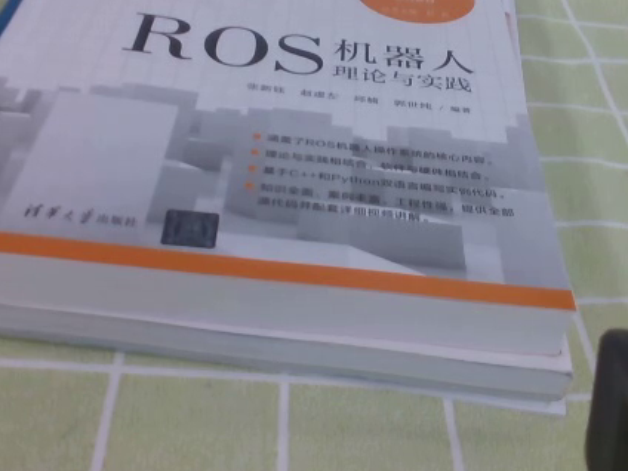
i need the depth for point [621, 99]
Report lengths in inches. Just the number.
15.4
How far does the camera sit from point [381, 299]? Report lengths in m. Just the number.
0.258
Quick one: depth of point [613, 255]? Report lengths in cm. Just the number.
31.8
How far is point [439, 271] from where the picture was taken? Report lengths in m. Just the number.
0.261
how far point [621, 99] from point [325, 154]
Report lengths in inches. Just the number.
6.4
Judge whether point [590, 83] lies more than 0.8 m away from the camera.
No.
